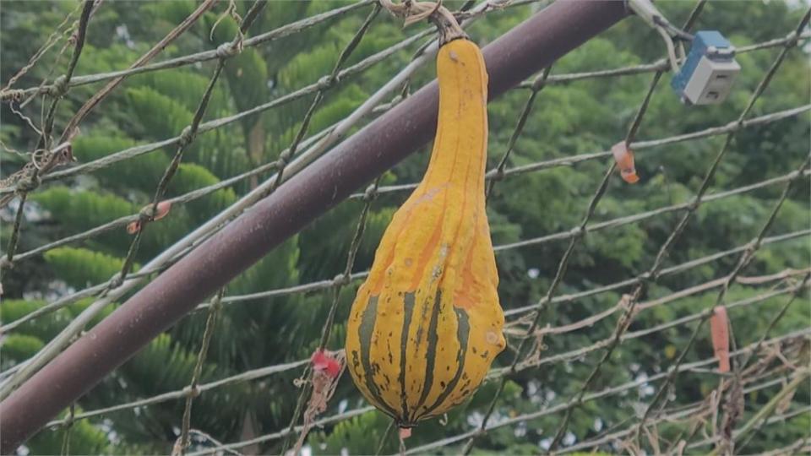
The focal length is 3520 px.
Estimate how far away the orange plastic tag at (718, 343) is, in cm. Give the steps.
Endpoints: (718, 306), (723, 373)
Real span: about 4.9 cm
Span in pixels = sqrt((723 - 718)^2 + (373 - 306)^2) = 67 px
Depth = focal length * real span / span in pixels = 3520 * 4.9 / 67 = 257.4 cm
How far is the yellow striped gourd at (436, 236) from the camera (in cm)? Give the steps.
Endpoints: (439, 51), (461, 402)
Real span: about 17.5 cm
Span in pixels = sqrt((461 - 439)^2 + (402 - 51)^2) = 352 px
Depth = focal length * real span / span in pixels = 3520 * 17.5 / 352 = 175.0 cm
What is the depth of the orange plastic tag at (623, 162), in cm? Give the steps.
Endpoints: (619, 142), (632, 184)
Real span: about 2.7 cm
Span in pixels = sqrt((632 - 619)^2 + (184 - 142)^2) = 44 px
Depth = focal length * real span / span in pixels = 3520 * 2.7 / 44 = 216.0 cm
